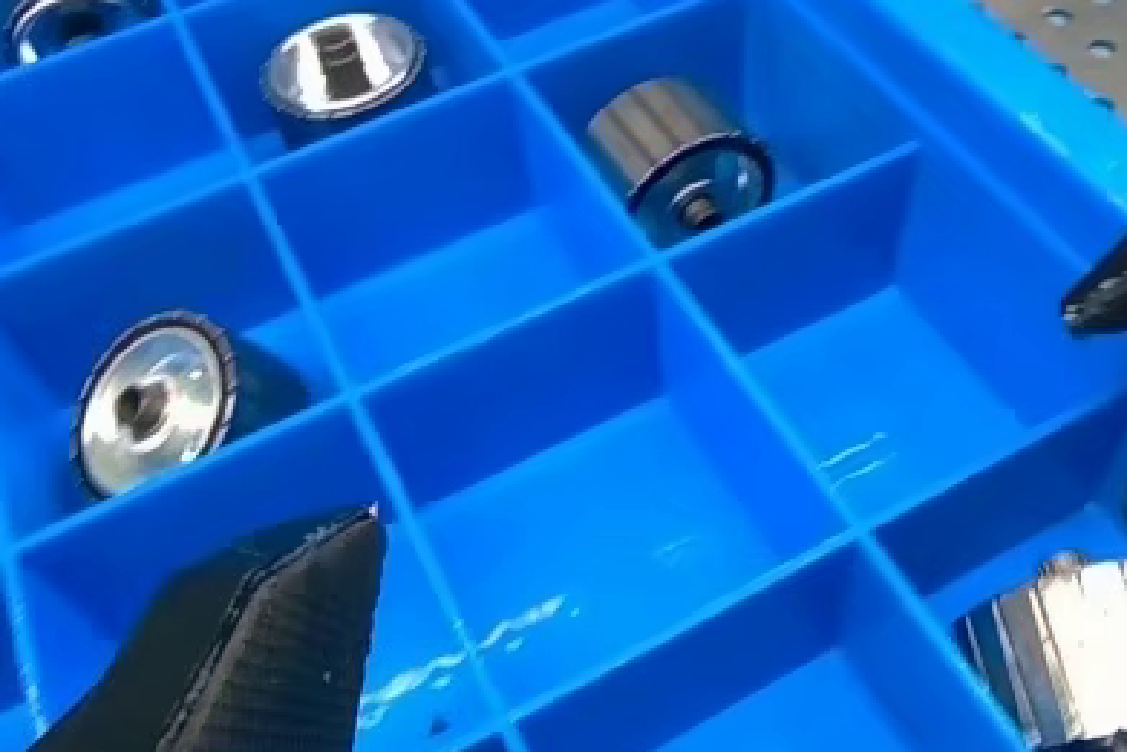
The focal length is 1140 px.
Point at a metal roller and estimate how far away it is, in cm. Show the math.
Location: (687, 174)
Endpoints: (621, 194), (731, 124)
Apparent size = sqrt((731 - 621)**2 + (194 - 124)**2) = 130 px
True size ~ 2.3 cm
Depth = focal length * true size / apparent size = 1140 * 2.3 / 130 = 20.2 cm
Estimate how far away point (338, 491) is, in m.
0.176
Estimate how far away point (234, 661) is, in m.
0.073
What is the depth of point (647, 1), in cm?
26.4
